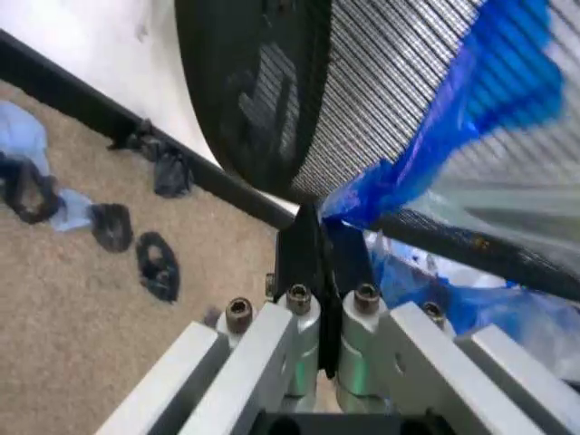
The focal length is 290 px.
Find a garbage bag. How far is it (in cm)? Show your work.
Position in the image: (158, 265)
Opposite edges: (139, 270), (177, 264)
Apparent size = sqrt((177 - 139)**2 + (270 - 264)**2) = 38 px
True size ~ 5.7 cm
Distance = focal length * true size / apparent size = 290 * 5.7 / 38 = 43.5 cm
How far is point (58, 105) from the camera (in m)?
0.39
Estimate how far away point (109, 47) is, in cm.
37.1
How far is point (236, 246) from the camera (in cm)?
57.5
